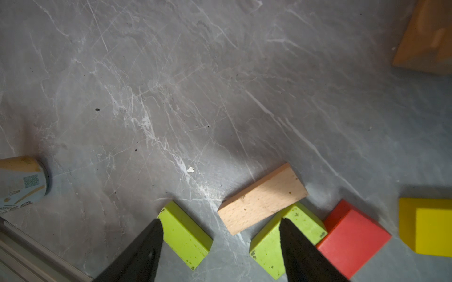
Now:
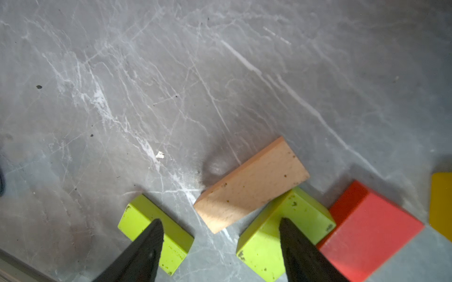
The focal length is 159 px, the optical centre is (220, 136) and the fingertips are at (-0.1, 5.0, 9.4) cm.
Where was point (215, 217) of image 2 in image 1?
[234, 222]
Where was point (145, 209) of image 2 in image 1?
[176, 213]
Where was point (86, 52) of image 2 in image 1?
[140, 87]
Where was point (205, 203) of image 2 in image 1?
[227, 210]
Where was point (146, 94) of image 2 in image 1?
[184, 123]
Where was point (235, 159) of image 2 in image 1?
[251, 177]
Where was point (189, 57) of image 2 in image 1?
[221, 100]
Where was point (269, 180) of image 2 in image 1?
[277, 195]
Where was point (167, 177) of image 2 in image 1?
[195, 188]
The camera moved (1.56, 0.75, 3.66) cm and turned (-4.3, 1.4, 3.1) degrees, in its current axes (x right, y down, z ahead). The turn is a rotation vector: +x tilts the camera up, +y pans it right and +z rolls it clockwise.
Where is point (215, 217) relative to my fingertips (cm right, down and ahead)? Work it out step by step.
Same point in image 1: (234, 222)
Lens distortion: small
With the camera's turn undone = (234, 222) rotated by (4.3, -1.4, -3.1) degrees = (234, 206)
Shift in x = 234 - 215 = 19 px
Pixels from centre = 234 - 220 = 14 px
Depth = (focal length · move right - pixels from centre · move ahead) / shift = (159 · 1.56 - 14 · 3.66) / 19 = (248.04 - 51.24) / 19 = 196.8 / 19 = 10.4 cm
Right of the camera ≈ -0.3 cm
Down from the camera ≈ 5.0 cm
Offset = (right, down, depth) - fingertips = (-0.3, 5.0, 10.4) - (-0.1, 5.0, 9.4) = (-0.2, 0.0, 1.0) cm
Between the fingers? maybe
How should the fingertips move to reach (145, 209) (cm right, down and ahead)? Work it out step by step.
Same point in image 1: (176, 213)
Lens distortion: small
With the camera's turn undone = (176, 213) rotated by (4.3, -1.4, -3.1) degrees = (177, 201)
Shift in x = 177 - 145 = 32 px
Pixels from centre = 177 - 220 = -43 px
Depth = (focal length · move right - pixels from centre · move ahead) / shift = (159 · 1.56 - (-43) · 3.66) / 32 = (248.04 - (-157.38)) / 32 = 405.42 / 32 = 12.7 cm
Right of the camera ≈ -6.1 cm
Down from the camera ≈ 5.5 cm
Offset = (right, down, depth) - fingertips = (-6.1, 5.5, 12.7) - (-0.1, 5.0, 9.4) = (-6.0, 0.5, 3.3) cm
Between the fingers? no
